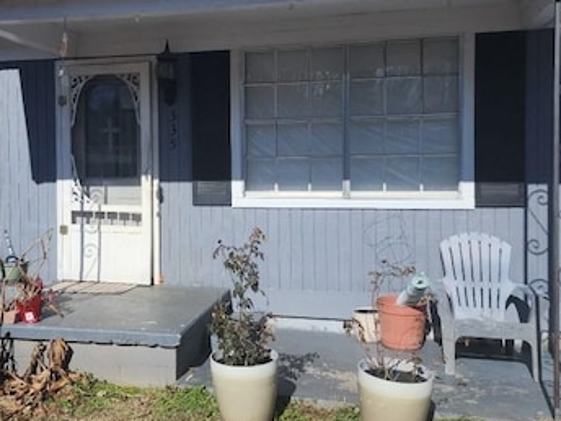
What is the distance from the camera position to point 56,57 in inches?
217

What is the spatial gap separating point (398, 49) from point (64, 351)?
331 centimetres

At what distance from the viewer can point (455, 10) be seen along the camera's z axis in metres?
5.04

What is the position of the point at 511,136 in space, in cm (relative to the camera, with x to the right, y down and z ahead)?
(164, -54, 502)

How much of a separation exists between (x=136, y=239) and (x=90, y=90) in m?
1.35

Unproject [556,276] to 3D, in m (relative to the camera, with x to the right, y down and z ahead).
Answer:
(1.47, 0.35, 3.80)

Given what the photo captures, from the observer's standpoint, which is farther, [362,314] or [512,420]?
[362,314]

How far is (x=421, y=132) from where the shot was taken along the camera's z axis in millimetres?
5244

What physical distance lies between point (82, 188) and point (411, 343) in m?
2.98

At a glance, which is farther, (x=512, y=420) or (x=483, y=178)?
(x=483, y=178)

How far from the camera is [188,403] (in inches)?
151

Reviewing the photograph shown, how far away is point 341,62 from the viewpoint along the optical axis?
209 inches

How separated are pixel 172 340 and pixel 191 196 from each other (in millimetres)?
1675

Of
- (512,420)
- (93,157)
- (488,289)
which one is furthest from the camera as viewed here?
(93,157)

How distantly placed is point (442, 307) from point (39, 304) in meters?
2.68

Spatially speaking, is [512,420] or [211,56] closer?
[512,420]

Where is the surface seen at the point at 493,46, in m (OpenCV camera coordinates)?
(1.52, -1.19, 5.01)

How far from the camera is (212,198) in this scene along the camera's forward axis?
17.7 feet

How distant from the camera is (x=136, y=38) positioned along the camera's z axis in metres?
5.41

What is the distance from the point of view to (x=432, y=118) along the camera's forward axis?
5.23 metres

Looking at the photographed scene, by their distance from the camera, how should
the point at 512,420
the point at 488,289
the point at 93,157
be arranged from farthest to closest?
1. the point at 93,157
2. the point at 488,289
3. the point at 512,420

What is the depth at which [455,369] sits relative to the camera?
4.49 metres

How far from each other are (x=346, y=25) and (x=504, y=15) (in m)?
1.11
